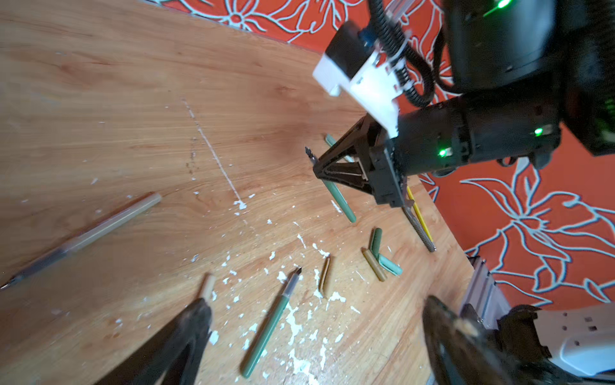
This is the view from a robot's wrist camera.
Looking through the wrist camera, the vertical separation between the gripper's forward line and the green pen at pixel (272, 321) is 16 centimetres down.
In this image, the green pen at pixel (272, 321) sits on the gripper's left.
The green pen at pixel (272, 321) lies ahead of the gripper tips, along the gripper axis, by 10 centimetres.
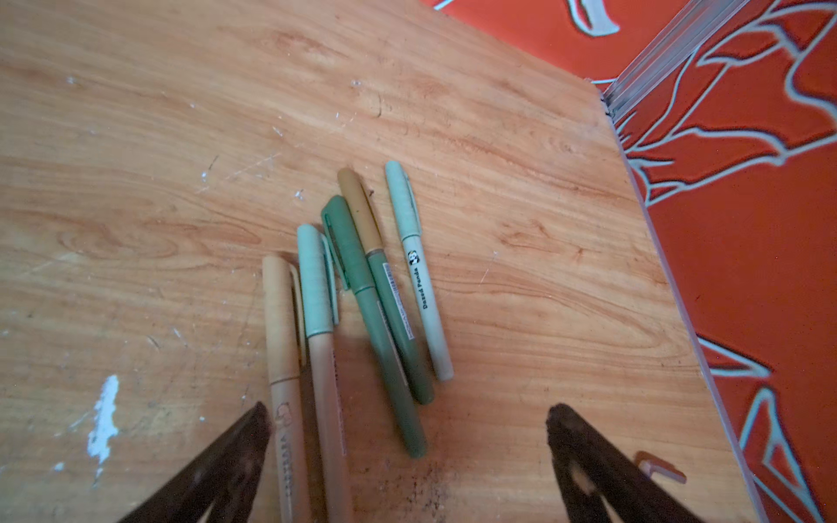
Looking through the wrist camera, the vertical separation between the gripper's forward line and the beige pen cap at pixel (353, 189) is 4 centimetres up.
In this image, the pale green pen cap at pixel (315, 255) sits on the gripper's left.
The pale green pen cap at pixel (315, 255) lies ahead of the gripper tips, along the gripper axis, by 8 centimetres.
